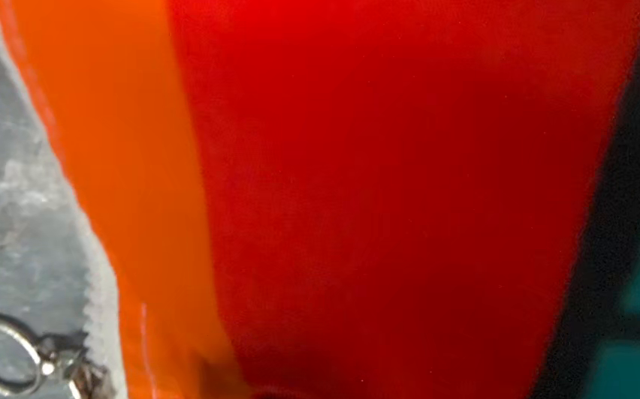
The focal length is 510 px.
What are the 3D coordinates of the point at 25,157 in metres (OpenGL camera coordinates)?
(-0.056, 0.007, -0.087)

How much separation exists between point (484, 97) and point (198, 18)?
0.042 meters

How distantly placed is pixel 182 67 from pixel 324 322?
5.0 cm

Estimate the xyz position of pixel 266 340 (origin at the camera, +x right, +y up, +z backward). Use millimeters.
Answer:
(-11, -24, -98)

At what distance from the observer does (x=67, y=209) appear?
0.091 m

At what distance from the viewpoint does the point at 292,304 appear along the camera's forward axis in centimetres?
9.4

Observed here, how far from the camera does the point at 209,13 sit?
0.069 metres

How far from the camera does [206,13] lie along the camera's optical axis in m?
0.069

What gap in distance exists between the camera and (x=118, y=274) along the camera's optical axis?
9.6 cm

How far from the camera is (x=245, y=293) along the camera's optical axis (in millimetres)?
94

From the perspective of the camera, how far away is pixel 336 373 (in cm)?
10.0

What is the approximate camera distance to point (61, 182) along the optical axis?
0.089 metres

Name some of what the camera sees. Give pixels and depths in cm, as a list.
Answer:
- slider (91, 386): 11.0 cm
